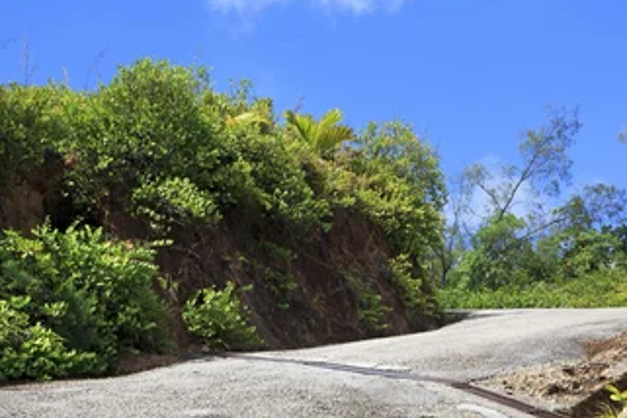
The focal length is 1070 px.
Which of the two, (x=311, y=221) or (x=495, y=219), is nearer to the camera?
(x=311, y=221)

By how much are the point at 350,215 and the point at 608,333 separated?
806cm

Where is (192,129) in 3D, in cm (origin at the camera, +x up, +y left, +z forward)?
(120, 185, 1652)

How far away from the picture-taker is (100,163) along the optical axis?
15.3 m

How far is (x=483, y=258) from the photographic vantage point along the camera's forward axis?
3640cm

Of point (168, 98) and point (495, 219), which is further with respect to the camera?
point (495, 219)

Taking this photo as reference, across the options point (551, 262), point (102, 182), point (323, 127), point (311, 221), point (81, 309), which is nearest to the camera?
point (81, 309)

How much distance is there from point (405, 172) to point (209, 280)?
1637cm

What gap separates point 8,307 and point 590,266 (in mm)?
27828

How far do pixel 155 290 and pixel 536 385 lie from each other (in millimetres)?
5996

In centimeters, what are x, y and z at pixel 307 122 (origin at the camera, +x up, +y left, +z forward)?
(196, 13, 2430)

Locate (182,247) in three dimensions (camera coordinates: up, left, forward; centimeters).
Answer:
(-56, 192, 1575)

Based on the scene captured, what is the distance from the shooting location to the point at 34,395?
9302mm

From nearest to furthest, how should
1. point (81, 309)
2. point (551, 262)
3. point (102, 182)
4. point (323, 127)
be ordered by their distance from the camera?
1. point (81, 309)
2. point (102, 182)
3. point (323, 127)
4. point (551, 262)

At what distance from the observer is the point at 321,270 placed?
63.8 feet

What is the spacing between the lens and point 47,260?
11.9 metres

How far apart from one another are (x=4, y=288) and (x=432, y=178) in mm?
22086

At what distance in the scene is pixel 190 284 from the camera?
1544 cm

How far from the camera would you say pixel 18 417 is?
26.9 feet

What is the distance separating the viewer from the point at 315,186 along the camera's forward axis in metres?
20.5

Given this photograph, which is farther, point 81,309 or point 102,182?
point 102,182

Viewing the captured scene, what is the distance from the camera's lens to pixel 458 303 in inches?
1233

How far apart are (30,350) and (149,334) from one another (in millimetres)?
2168
